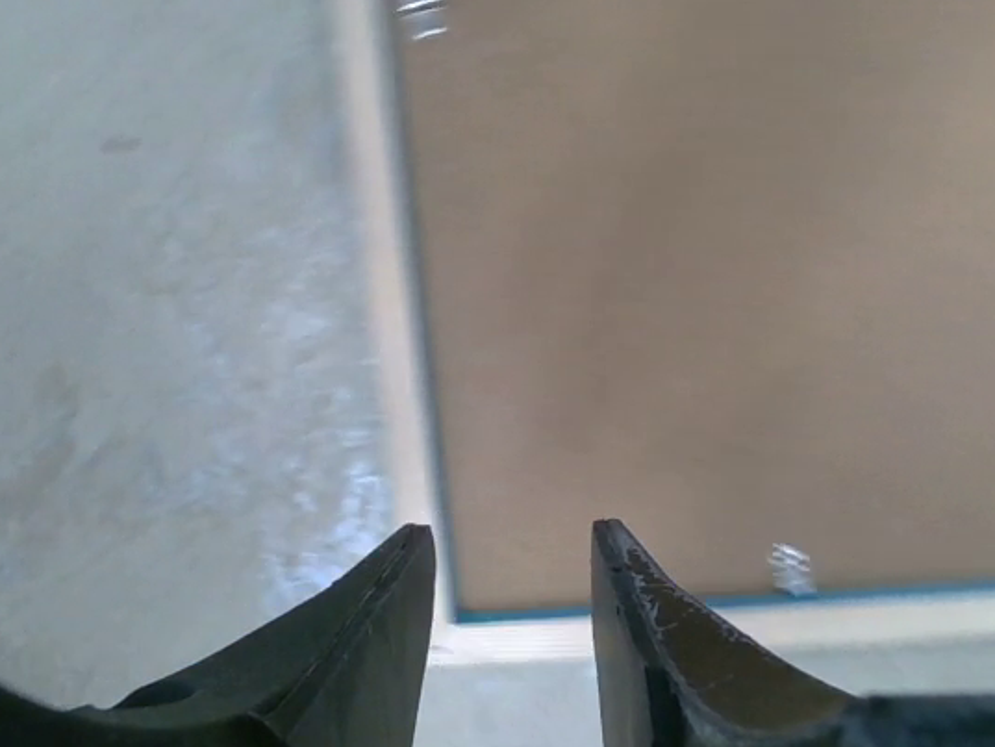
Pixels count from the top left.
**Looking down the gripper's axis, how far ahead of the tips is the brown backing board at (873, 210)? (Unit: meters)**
0.132 meters

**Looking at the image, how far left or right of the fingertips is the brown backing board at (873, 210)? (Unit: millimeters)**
109 millimeters right

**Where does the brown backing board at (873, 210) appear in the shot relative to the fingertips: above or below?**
above

